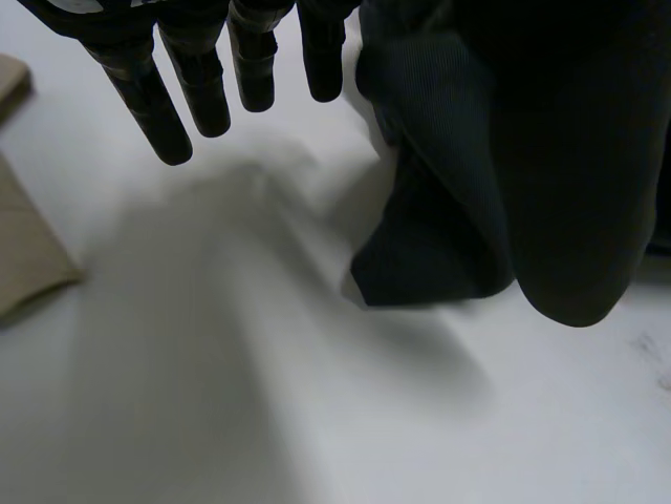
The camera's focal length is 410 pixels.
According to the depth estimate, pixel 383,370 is one hundred fifty-three millimetres from the camera.
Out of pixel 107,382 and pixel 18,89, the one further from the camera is pixel 18,89.
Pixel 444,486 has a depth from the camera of one hundred thirty-seven millimetres.
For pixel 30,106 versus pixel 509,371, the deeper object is pixel 30,106.
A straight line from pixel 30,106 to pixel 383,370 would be two hundred twenty-nine millimetres long.
